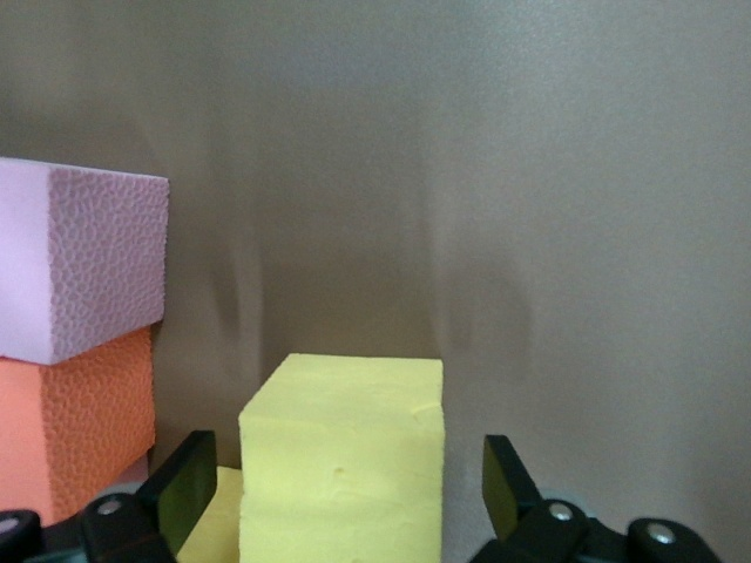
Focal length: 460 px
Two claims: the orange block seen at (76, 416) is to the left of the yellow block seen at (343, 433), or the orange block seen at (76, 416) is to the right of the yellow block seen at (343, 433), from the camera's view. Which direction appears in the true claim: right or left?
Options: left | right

left

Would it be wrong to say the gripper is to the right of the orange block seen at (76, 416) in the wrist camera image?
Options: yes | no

no

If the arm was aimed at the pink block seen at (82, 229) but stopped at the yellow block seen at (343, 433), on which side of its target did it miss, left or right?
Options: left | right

right

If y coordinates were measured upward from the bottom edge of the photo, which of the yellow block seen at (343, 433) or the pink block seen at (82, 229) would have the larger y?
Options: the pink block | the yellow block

the pink block

